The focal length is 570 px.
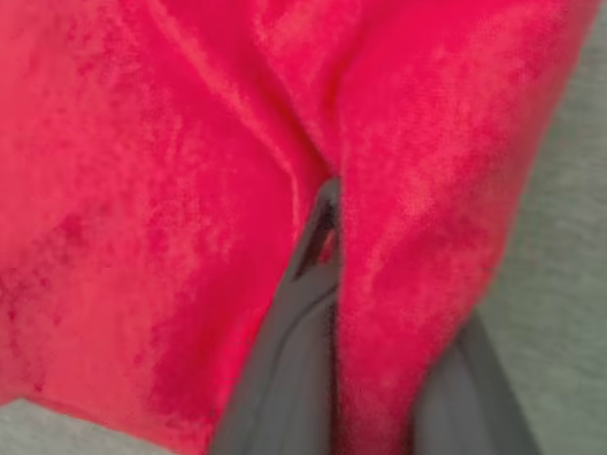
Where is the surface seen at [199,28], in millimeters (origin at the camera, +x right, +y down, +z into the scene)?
(-25, -48, 131)

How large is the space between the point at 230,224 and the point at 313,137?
0.034 metres

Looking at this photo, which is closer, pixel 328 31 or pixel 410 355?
pixel 410 355

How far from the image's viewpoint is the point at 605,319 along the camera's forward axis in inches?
4.69

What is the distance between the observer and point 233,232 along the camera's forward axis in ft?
0.465

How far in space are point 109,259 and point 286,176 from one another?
0.057 meters

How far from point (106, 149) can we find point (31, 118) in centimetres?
2.7

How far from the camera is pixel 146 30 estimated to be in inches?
5.61

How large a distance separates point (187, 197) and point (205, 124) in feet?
0.062

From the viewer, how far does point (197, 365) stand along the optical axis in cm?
15.2

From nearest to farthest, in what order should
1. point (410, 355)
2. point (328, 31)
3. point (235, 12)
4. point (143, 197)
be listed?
point (410, 355)
point (328, 31)
point (235, 12)
point (143, 197)

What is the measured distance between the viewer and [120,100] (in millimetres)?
150

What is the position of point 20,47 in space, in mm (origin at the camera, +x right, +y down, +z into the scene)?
(-80, -51, 159)

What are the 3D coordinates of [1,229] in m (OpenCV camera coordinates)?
(-0.086, 0.000, 0.169)

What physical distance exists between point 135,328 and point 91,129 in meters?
0.054

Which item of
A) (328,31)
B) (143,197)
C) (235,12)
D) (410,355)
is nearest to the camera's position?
(410,355)

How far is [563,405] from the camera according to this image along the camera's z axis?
125mm

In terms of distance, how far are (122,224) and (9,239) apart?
0.125ft

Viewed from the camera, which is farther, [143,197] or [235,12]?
[143,197]

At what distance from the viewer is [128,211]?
153 millimetres

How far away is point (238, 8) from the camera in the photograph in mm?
129

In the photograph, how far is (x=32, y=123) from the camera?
162mm
